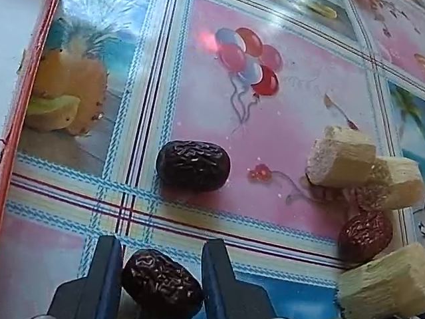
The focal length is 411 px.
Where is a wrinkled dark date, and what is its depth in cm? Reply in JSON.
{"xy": [163, 287], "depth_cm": 11.3}
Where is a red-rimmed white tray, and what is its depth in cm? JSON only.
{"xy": [28, 67], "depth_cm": 14.4}
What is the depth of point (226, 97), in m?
0.19
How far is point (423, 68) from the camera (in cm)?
28.2
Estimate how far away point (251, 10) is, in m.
0.23
